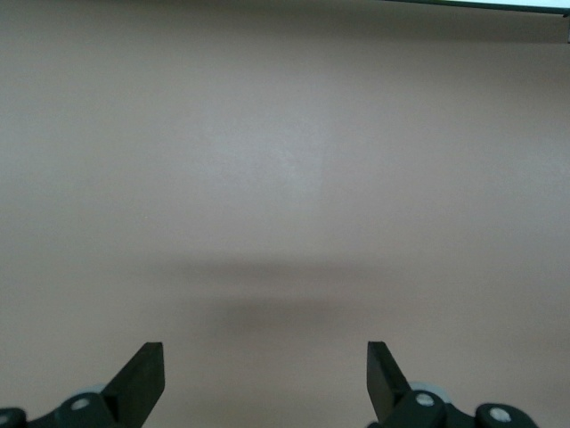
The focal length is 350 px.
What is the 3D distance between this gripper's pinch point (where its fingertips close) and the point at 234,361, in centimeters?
43.5

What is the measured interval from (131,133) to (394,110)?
1.368 ft

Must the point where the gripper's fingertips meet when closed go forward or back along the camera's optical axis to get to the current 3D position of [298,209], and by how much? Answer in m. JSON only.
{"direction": "forward", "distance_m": 0.387}

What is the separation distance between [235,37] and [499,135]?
45.2cm

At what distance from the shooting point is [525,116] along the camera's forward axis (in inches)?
22.01

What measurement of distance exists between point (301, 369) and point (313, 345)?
4.5cm

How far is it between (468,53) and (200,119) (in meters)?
0.443

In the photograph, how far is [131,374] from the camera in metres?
0.122

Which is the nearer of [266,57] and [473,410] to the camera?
[266,57]

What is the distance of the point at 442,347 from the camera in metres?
0.569

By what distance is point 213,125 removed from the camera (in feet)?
1.775

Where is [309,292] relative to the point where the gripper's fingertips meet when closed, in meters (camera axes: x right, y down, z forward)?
(0.045, 0.059, 0.393)

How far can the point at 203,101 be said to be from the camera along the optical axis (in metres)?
0.539

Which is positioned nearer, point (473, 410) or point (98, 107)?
point (98, 107)

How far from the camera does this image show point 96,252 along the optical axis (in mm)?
542

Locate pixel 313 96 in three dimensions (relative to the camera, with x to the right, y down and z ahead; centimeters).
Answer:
(4.0, -19.1, 54.5)

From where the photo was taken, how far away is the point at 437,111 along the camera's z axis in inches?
21.80

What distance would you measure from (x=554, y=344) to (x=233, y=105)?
0.662 metres

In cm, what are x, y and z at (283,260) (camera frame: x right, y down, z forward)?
(-0.7, 6.9, 55.4)

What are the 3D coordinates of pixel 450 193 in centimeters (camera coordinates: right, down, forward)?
(26.4, -3.9, 55.9)

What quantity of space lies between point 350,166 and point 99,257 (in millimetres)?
424

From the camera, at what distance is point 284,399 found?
0.563 metres

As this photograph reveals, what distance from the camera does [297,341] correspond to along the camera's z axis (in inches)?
22.03

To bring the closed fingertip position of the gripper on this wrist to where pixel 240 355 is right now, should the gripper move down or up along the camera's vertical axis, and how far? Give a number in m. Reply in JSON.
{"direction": "down", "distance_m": 0.160}
